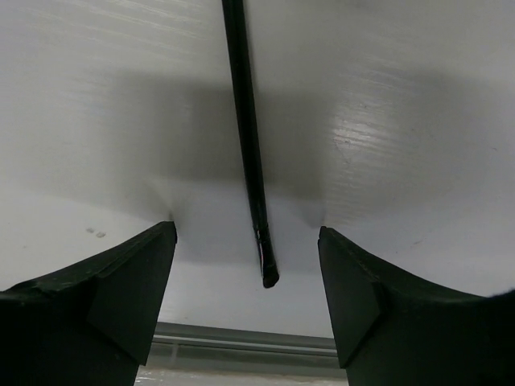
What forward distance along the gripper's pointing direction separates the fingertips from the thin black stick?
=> 0.8 cm.
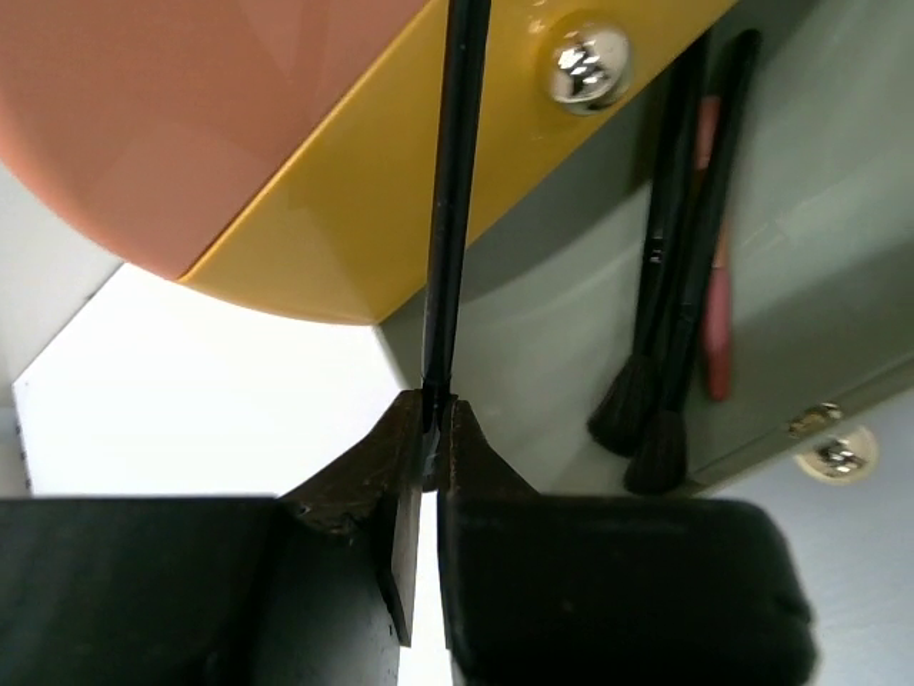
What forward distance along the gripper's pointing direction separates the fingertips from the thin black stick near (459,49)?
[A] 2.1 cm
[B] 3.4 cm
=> [A] 2.1 cm
